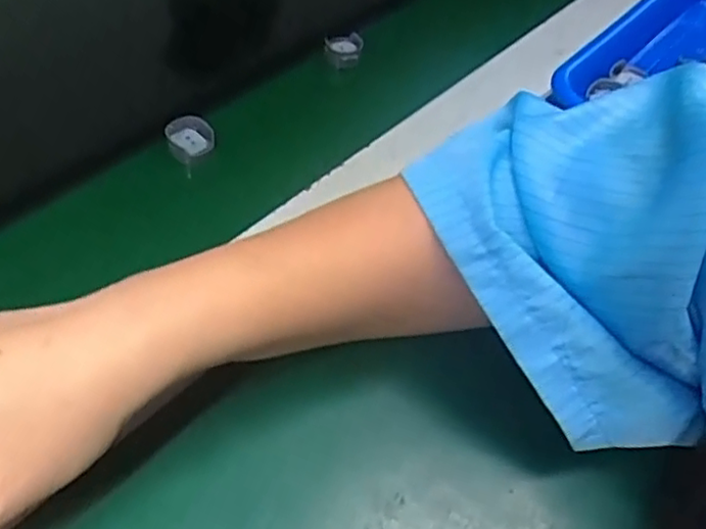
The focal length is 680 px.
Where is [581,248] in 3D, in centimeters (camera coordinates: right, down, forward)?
(8.6, -0.6, 25.9)

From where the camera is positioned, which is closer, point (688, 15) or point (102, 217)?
point (102, 217)

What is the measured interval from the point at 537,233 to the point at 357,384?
0.097 meters

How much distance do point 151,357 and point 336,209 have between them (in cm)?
9.9

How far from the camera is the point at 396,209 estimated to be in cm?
26.5

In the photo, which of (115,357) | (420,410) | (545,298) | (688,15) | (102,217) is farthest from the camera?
(688,15)

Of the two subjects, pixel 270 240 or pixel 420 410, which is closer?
pixel 270 240

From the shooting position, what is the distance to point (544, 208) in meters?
0.266

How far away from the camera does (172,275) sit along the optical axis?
9.13 inches

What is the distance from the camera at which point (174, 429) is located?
27.0 cm

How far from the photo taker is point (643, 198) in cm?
24.7

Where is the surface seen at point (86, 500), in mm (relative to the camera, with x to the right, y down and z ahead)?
(-100, 89, 251)

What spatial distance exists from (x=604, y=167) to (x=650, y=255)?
0.149 feet

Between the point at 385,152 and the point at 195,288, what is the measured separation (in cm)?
19.4

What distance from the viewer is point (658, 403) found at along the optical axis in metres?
0.258

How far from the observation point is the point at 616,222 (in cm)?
25.3

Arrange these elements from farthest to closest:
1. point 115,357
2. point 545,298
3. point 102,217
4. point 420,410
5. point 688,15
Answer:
point 688,15, point 102,217, point 420,410, point 545,298, point 115,357

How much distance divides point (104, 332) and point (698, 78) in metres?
0.231

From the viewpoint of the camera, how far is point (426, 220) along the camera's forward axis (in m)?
0.261

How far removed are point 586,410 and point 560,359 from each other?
23 millimetres

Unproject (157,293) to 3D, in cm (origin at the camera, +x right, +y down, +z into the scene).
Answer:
(-6.5, 1.0, 22.2)

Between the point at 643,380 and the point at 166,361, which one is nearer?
the point at 166,361

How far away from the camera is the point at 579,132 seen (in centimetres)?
27.3
